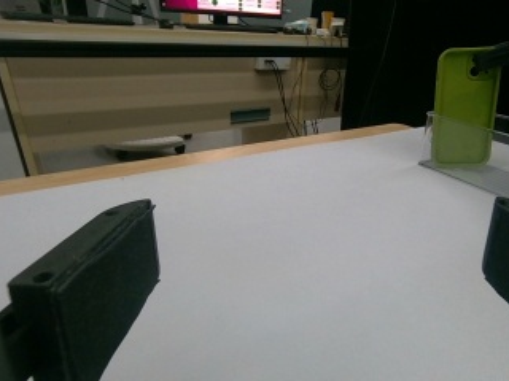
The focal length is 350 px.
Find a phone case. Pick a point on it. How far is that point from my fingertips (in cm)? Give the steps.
Where the fingertips would meet: at (315, 210), depth ≈ 11.2 cm
Phone case: at (466, 86), depth ≈ 45.2 cm
Ahead = object depth − fingertip depth = 45.2 − 11.2 = 34.0 cm
Right of the fingertips ≈ 23.3 cm
Down from the fingertips ≈ -14.3 cm
Total distance = √(ahead² + right² + down²) = √(34.0² + 23.3² + (-14.3)²) = 43.6 cm
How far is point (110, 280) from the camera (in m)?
0.070
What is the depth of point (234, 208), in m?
0.336
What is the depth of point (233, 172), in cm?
41.7
